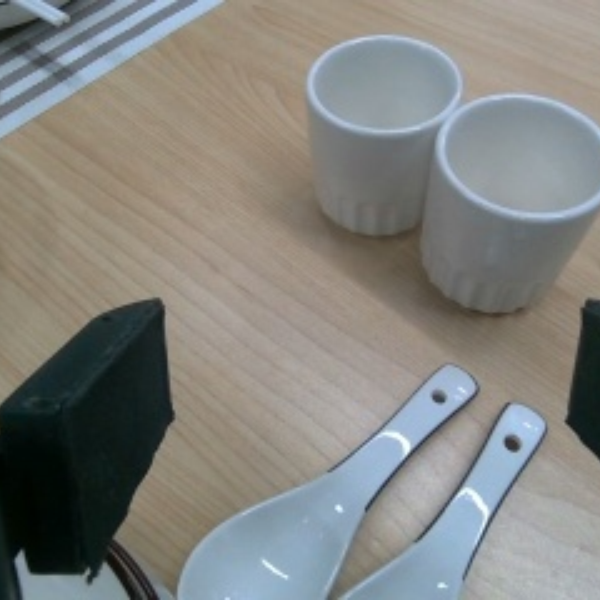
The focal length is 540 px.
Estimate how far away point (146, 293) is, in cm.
24.9
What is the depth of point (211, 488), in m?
0.203
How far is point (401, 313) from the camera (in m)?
0.238
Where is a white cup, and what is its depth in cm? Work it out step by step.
Pixel: (523, 178)
Opposite edges: (445, 292), (562, 102)
Apparent size = sqrt((562 - 445)**2 + (292 - 102)**2) = 223 px
Real size ~ 8.5 cm
Depth = focal length * real size / apparent size = 540 * 8.5 / 223 = 20.6 cm
